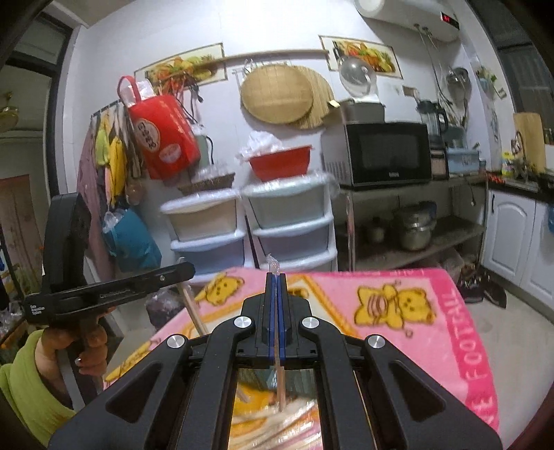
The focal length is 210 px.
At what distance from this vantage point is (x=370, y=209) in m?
1.200

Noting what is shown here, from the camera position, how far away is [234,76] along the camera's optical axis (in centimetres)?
94.1

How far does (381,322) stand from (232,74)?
4.195 ft

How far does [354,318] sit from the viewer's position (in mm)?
443

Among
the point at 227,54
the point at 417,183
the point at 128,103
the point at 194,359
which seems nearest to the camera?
the point at 194,359

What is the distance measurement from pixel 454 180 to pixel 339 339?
4.102 ft

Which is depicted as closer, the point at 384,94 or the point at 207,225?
the point at 207,225

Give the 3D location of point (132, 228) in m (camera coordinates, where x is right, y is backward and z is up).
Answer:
(-0.732, -0.921, -0.007)

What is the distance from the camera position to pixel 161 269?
177 mm

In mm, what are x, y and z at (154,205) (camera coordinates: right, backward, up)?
(-675, -1059, 123)

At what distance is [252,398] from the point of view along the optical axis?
0.931 feet

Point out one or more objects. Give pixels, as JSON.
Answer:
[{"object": "single wrapped stick", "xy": [278, 377]}]

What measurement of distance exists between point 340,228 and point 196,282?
79.7 cm

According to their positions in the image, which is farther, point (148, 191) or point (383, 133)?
point (148, 191)

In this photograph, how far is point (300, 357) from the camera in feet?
0.220

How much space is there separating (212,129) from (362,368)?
3.837 ft

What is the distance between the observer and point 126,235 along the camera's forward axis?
2.861 feet

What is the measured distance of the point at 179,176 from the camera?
1.004m
